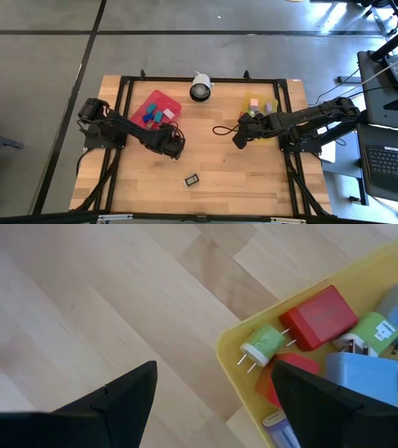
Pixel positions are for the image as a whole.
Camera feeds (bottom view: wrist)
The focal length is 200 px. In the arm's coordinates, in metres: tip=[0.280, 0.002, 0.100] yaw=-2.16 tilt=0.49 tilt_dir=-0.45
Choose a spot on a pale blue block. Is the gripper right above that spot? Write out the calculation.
Pale blue block: pixel (360, 373)
Spot straight below the gripper: (216, 366)
Offset right in the picture ≈ 0.116 m
Offset up in the picture ≈ -0.005 m
Picture right, in the arm's axes = (cos(yaw), sin(yaw)) = (cos(-2.16), sin(-2.16)) = (-0.556, -0.831)
Picture up, in the arm's axes = (-sin(yaw), cos(yaw)) = (0.831, -0.556)
Move = offset right × picture right + offset up × picture up = 0.116 × (-0.556, -0.831) + (-0.005) × (0.831, -0.556) = (-0.069, -0.094) m
New position = tip + move = (0.280, 0.002) + (-0.069, -0.094) = (0.211, -0.092) m
Length of the move = √((-0.069)² + (-0.094)²) = 0.117 m
Lined up (within 0.02 m)? 0.117 ≥ 0.02, so no
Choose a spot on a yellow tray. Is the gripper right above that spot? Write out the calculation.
Yellow tray: pixel (233, 358)
Spot straight below the gripper: (216, 366)
Offset right in the picture ≈ 0.020 m
Offset up in the picture ≈ 0.008 m
Picture right, in the arm's axes = (cos(yaw), sin(yaw)) = (cos(-2.16), sin(-2.16)) = (-0.556, -0.831)
Picture up, in the arm's axes = (-sin(yaw), cos(yaw)) = (0.831, -0.556)
Move = offset right × picture right + offset up × picture up = 0.020 × (-0.556, -0.831) + 0.008 × (0.831, -0.556) = (-0.004, -0.021) m
New position = tip + move = (0.280, 0.002) + (-0.004, -0.021) = (0.276, -0.019) m
Length of the move = √((-0.004)² + (-0.021)²) = 0.021 m
Lined up (within 0.02 m)? 0.021 ≥ 0.02, so no
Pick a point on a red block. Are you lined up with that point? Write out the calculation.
Red block: pixel (318, 317)
Spot straight below the gripper: (216, 366)
Offset right in the picture ≈ 0.100 m
Offset up in the picture ≈ 0.047 m
Picture right, in the arm's axes = (cos(yaw), sin(yaw)) = (cos(-2.16), sin(-2.16)) = (-0.556, -0.831)
Picture up, in the arm's axes = (-sin(yaw), cos(yaw)) = (0.831, -0.556)
Move = offset right × picture right + offset up × picture up = 0.100 × (-0.556, -0.831) + 0.047 × (0.831, -0.556) = (-0.017, -0.109) m
New position = tip + move = (0.280, 0.002) + (-0.017, -0.109) = (0.263, -0.107) m
Length of the move = √((-0.017)² + (-0.109)²) = 0.110 m
Lined up (within 0.02 m)? 0.110 ≥ 0.02, so no
